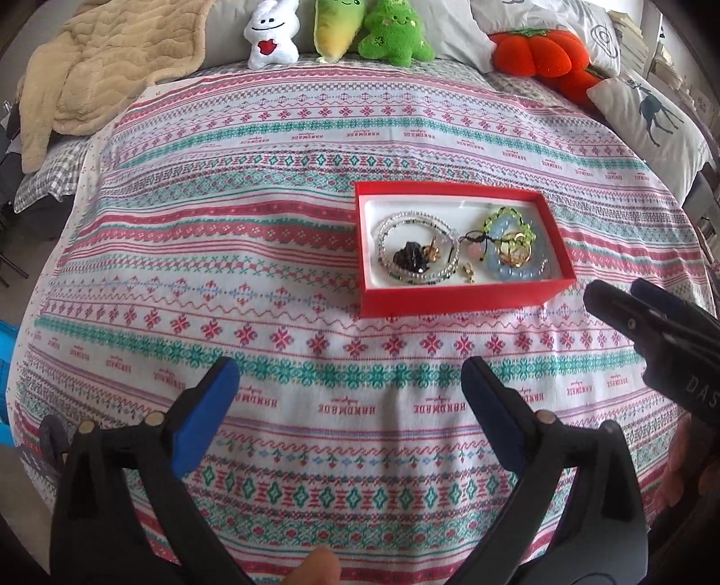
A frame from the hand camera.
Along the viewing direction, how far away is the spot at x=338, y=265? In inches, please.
9.5 inches
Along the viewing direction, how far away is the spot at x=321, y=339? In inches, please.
8.2 inches
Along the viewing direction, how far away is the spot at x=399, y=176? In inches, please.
10.6 inches
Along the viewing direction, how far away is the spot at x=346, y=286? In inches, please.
9.2 inches
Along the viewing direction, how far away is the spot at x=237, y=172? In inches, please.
10.5 inches
